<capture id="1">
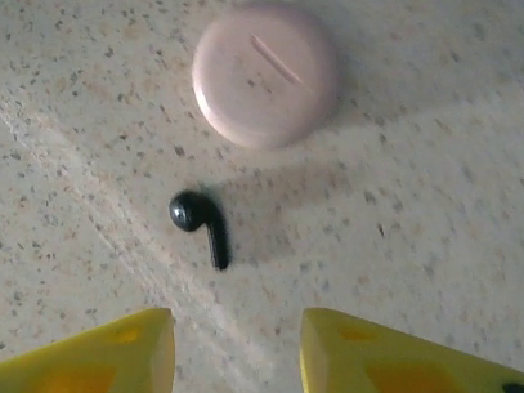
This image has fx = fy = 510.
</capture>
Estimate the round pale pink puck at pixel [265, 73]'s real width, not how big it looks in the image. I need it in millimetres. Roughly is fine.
48 millimetres.
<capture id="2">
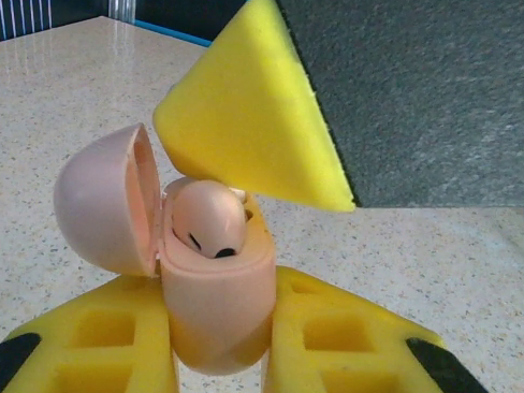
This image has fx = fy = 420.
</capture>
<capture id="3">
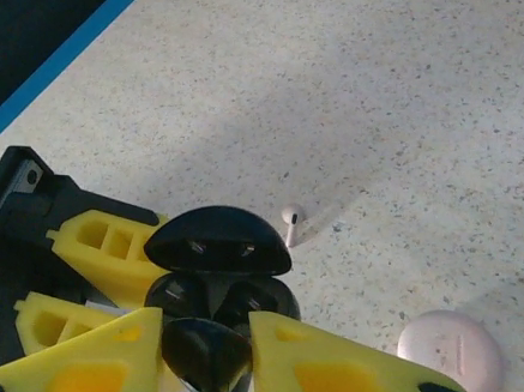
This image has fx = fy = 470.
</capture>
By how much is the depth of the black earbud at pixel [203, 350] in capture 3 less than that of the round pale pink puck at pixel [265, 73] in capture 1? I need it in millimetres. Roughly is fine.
74 millimetres.
